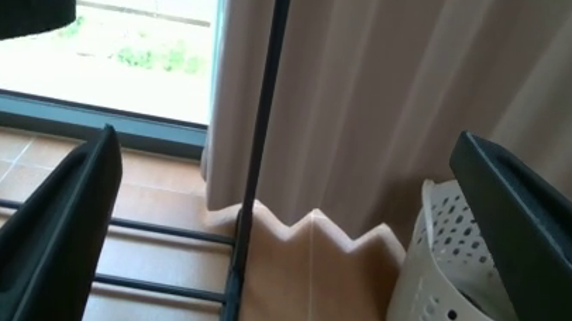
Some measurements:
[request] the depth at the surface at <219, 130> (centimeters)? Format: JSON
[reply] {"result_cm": 93.4}
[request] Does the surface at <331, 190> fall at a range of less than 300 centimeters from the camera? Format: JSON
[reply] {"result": true}
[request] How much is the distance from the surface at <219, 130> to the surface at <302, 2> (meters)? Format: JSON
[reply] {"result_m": 0.309}
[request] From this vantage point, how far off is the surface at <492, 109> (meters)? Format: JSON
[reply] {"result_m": 0.884}
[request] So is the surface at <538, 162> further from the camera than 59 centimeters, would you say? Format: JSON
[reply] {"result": true}
